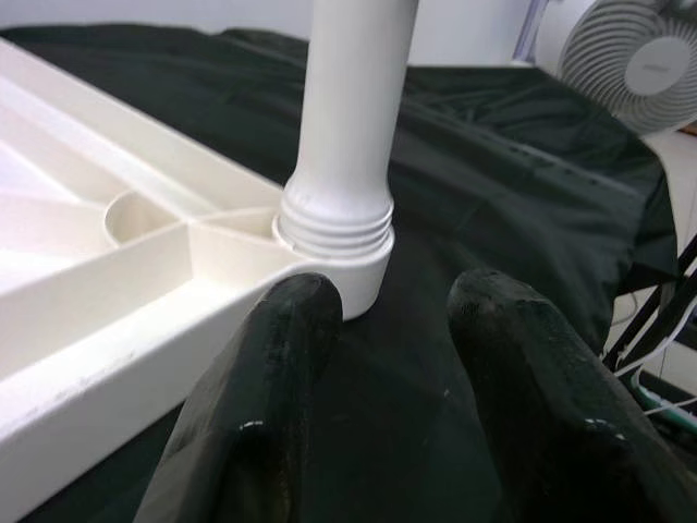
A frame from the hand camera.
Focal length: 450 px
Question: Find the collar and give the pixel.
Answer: column 334, row 223

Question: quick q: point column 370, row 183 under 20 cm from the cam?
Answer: yes

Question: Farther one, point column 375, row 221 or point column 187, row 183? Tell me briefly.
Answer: Point column 187, row 183 is further away.

